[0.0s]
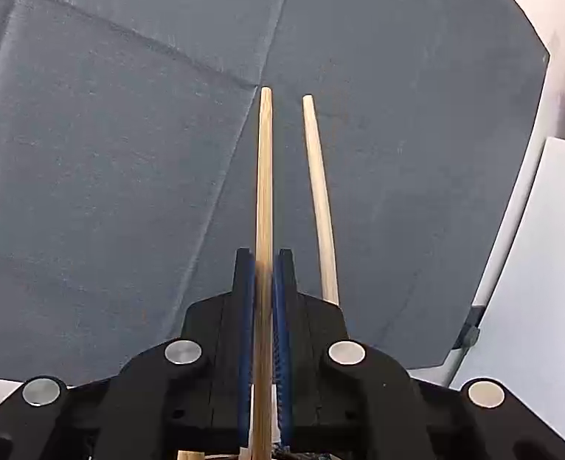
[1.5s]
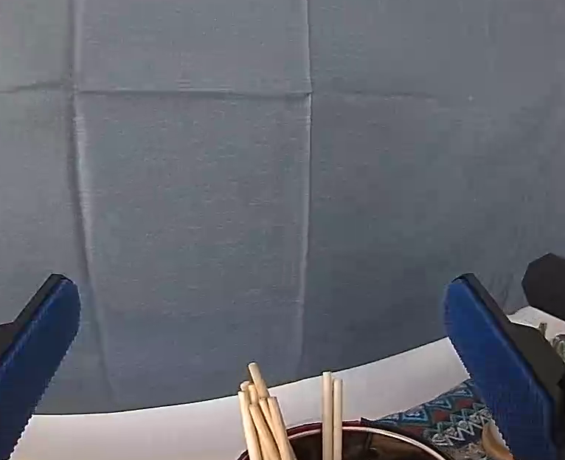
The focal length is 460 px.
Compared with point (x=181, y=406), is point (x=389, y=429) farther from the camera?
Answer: no
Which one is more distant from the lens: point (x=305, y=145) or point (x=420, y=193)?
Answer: point (x=420, y=193)
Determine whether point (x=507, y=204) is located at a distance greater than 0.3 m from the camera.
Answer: yes
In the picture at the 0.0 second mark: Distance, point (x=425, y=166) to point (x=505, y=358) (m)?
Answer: 0.487
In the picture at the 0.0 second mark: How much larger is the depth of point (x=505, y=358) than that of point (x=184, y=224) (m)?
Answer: 0.420
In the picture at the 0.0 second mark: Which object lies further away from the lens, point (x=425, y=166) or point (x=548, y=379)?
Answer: point (x=548, y=379)
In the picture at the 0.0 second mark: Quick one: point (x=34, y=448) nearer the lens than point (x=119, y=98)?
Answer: yes
